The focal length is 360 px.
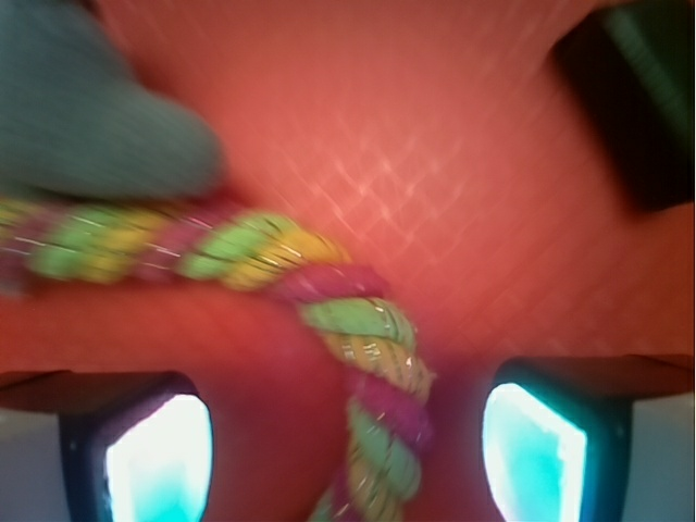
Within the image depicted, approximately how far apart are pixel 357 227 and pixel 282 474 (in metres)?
0.066

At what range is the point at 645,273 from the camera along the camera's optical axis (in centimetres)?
8.4

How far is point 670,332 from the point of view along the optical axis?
8.4 cm

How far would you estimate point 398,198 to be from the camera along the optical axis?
0.087 m

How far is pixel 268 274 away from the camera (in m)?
0.077

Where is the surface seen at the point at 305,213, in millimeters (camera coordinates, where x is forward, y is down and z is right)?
(88, -13, -6)

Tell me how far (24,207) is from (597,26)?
0.128 meters

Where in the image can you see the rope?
(375, 380)

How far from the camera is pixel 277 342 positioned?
0.089 m

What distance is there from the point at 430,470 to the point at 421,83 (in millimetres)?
97

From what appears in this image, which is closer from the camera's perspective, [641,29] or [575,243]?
[641,29]

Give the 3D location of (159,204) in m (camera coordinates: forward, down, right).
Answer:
(0.074, -0.013, -0.036)

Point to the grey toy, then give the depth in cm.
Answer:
(92, 125), 5.6 cm

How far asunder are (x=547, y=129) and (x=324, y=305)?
0.069m

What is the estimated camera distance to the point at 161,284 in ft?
0.297

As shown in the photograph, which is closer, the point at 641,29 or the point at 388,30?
the point at 641,29

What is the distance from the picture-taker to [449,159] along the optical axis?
0.283ft

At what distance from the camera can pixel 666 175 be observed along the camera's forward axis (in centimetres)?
7.3
